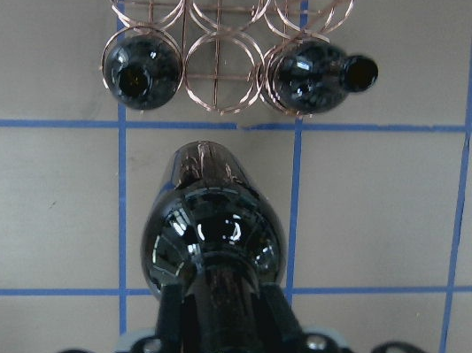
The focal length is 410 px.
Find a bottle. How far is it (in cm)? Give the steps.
Position in the image: (315, 74)
Edges: (304, 42), (337, 104)
Span in the image = sqrt((337 - 304)**2 + (104 - 42)**2) = 70 px
Actual span ~ 6.7 cm
Distance = focal length * actual span / span in the image = 410 * 6.7 / 70 = 39.2 cm
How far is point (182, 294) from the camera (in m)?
0.155
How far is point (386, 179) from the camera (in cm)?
57.0
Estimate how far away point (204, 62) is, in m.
0.534
